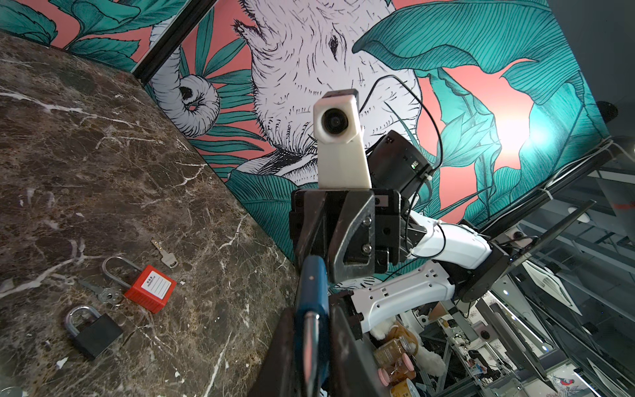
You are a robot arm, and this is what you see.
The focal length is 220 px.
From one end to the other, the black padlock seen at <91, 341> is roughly 5.1 cm.
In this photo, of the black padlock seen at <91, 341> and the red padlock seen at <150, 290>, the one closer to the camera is the black padlock.
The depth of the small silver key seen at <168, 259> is 35.3 cm.
